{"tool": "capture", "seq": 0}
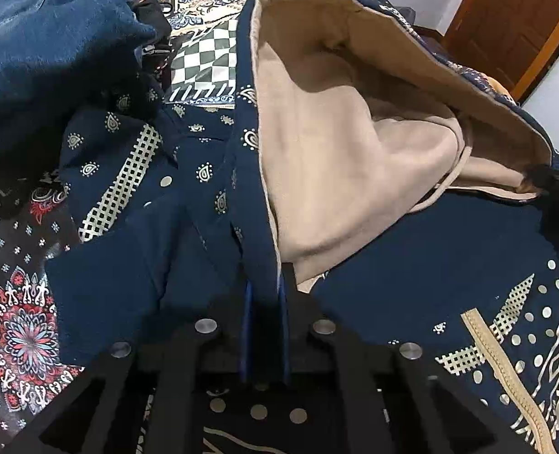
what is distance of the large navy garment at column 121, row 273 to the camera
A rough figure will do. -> 12 cm
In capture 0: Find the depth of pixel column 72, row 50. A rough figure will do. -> 8 cm
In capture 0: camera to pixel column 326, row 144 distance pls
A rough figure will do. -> 15 cm
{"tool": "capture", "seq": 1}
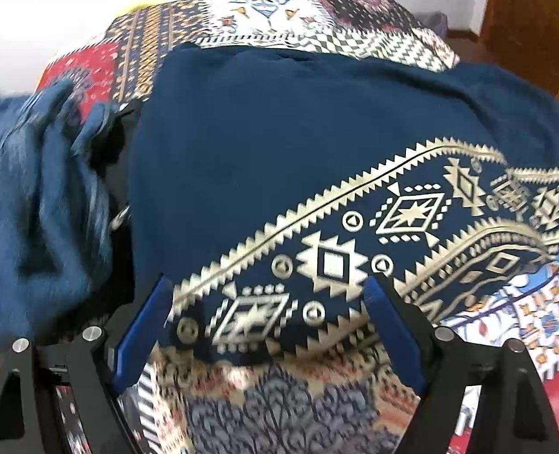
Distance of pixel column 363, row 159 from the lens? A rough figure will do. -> 15 cm
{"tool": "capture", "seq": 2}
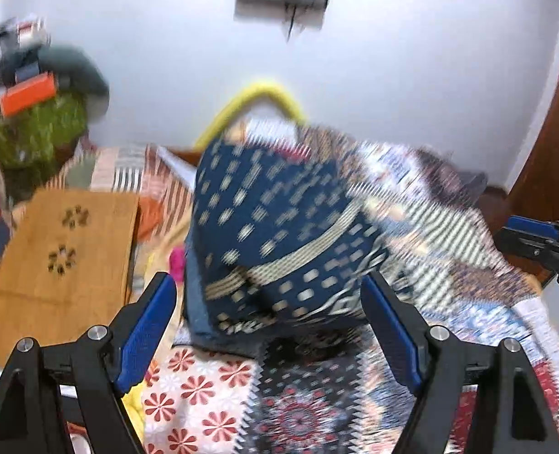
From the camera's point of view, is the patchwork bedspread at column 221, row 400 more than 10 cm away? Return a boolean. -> true
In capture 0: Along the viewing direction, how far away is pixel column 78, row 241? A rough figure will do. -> 14 cm
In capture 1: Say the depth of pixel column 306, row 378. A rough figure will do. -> 13 cm
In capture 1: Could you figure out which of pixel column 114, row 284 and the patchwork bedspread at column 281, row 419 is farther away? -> pixel column 114, row 284
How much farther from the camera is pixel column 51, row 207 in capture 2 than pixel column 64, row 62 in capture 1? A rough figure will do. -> 26 cm
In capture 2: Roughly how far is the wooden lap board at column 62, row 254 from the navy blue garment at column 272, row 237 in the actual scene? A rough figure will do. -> 54 cm
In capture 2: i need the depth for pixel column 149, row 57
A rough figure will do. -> 108 cm
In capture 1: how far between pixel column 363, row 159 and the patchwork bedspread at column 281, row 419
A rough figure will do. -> 15 cm
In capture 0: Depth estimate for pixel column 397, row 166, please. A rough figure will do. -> 14 cm
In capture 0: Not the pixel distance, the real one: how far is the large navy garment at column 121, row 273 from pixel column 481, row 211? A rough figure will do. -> 25 cm
